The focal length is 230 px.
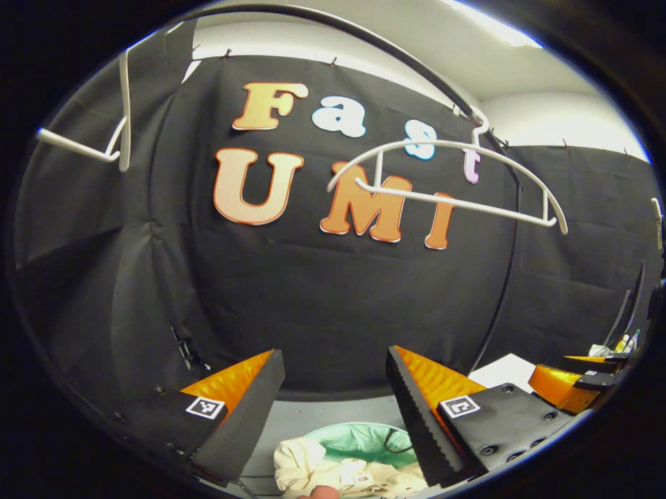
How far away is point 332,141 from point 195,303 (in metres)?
0.927

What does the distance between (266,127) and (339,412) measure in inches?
61.78

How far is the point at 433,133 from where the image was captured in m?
0.778

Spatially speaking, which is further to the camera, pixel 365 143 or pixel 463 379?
pixel 365 143

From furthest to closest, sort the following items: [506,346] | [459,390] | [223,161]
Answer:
[506,346], [223,161], [459,390]

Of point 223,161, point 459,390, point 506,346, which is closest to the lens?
point 459,390

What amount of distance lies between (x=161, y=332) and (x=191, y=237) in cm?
44.0

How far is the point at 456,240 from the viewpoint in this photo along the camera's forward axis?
0.862m

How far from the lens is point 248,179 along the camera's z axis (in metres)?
0.735

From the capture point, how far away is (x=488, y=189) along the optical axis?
0.789 meters

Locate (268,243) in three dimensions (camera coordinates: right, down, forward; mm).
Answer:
(-234, -24, 775)

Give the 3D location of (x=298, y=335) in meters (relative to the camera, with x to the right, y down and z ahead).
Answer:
(-0.143, 0.406, 0.849)

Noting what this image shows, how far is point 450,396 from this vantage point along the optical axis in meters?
0.068

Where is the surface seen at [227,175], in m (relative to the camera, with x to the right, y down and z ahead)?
(-0.390, -0.311, 0.717)

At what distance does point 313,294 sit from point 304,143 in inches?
25.88

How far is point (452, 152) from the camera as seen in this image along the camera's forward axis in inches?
30.88

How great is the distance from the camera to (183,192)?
68.5 centimetres

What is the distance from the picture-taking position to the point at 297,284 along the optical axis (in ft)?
2.661

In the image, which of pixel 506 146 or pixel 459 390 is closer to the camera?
pixel 459 390

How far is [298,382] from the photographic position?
920 millimetres

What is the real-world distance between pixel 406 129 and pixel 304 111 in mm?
429

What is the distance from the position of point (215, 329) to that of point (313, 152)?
922mm
